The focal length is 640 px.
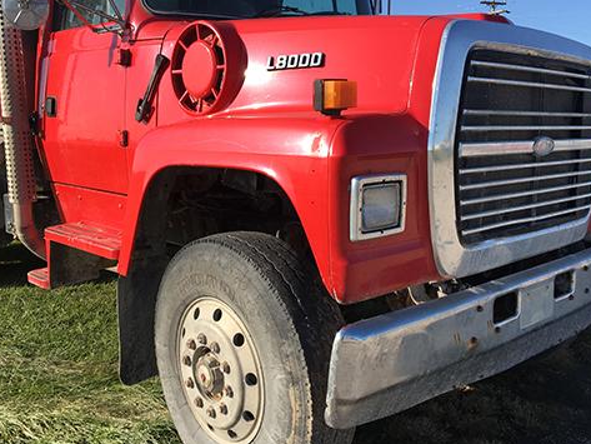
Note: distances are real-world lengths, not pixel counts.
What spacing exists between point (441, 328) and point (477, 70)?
3.16ft

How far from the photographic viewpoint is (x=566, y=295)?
111 inches

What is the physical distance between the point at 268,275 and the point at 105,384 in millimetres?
1784

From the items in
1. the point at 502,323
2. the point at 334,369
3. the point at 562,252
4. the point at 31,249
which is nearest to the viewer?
the point at 334,369

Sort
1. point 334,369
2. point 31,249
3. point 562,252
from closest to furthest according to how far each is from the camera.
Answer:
point 334,369 < point 562,252 < point 31,249

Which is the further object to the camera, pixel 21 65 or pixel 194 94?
pixel 21 65

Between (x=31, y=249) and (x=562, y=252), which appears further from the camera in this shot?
(x=31, y=249)

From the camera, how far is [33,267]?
6267mm

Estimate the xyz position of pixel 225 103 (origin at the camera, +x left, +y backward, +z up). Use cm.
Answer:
(30, -270, 50)

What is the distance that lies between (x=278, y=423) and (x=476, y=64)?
1.49 meters

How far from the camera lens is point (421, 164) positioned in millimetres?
2240

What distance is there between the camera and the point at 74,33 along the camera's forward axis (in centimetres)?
357

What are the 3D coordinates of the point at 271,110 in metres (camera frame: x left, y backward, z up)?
(0.10, -2.58, 0.45)

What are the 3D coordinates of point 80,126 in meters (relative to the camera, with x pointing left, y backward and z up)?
(1.18, -3.51, 0.52)

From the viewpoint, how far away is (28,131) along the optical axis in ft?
12.7

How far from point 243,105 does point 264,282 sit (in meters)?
0.80

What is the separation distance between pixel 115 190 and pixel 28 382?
126 centimetres

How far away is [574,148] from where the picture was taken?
2941 millimetres

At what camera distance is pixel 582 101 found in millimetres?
3015

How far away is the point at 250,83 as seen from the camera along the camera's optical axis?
2.68 meters

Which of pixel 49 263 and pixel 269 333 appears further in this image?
pixel 49 263

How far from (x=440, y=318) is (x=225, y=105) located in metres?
1.24

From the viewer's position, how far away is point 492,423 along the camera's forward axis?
10.8ft
